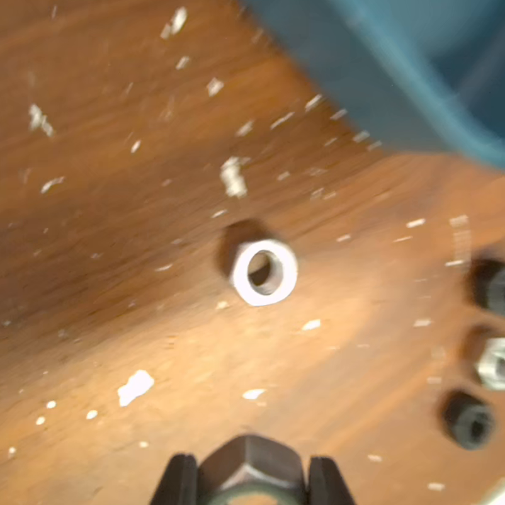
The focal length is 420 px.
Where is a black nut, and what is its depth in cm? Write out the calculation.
Position in the image: (470, 419)
Edges: (444, 408), (491, 434)
Size in pixels = sqrt((491 - 444)^2 + (434 - 408)^2) = 54 px
Actual size ≈ 2.7 cm
Distance from the camera = focal length * actual size / size in pixels = 420 * 2.7 / 54 = 21.0 cm
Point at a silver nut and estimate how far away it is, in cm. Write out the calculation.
Position in the image: (503, 367)
Edges: (503, 337), (503, 390)
Size in pixels = 390 - 337 = 53 px
Actual size ≈ 2.5 cm
Distance from the camera = focal length * actual size / size in pixels = 420 * 2.5 / 53 = 19.8 cm
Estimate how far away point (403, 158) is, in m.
0.192
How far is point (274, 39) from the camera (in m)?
0.162
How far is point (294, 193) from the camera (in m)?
0.176
